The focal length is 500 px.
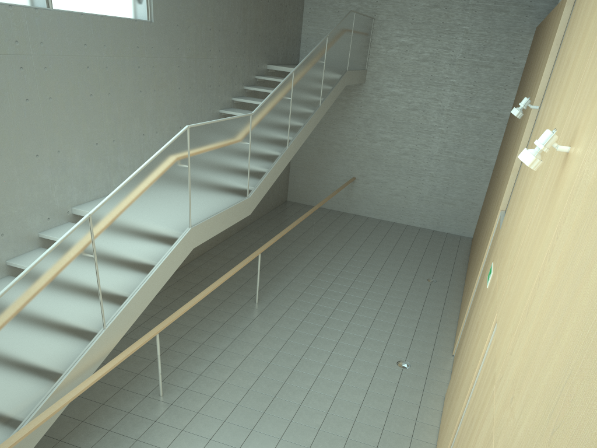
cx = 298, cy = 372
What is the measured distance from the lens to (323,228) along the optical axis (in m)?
11.2

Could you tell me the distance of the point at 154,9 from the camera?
6207 millimetres

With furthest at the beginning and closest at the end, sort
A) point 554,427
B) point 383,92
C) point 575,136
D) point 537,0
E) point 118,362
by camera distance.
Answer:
point 383,92, point 537,0, point 118,362, point 575,136, point 554,427

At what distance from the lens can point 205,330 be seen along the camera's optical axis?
22.6 ft

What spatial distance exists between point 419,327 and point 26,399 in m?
5.55

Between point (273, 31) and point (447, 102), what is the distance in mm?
3865

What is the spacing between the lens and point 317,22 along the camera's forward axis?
1057cm

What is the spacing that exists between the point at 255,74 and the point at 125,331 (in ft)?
22.7

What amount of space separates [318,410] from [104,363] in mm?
2645

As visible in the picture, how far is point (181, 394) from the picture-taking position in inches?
222

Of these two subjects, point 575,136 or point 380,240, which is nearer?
point 575,136

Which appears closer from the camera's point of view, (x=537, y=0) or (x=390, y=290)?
(x=390, y=290)

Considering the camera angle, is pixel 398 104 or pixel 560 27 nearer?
pixel 560 27

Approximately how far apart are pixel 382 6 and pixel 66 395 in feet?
33.9

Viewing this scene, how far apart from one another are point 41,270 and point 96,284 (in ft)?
2.08

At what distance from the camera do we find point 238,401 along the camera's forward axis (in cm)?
564

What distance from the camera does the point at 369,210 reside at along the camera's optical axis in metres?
12.2

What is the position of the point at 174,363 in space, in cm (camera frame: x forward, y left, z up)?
(613, 153, 11)

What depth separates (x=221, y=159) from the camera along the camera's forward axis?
5.69 metres

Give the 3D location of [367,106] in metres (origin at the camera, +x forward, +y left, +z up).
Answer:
(11.06, -1.54, 5.93)

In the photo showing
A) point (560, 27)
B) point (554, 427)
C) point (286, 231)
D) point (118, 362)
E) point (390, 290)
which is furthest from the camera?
point (390, 290)

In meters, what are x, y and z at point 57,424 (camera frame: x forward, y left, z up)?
(5.02, 2.44, -0.53)

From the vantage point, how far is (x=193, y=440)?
502cm
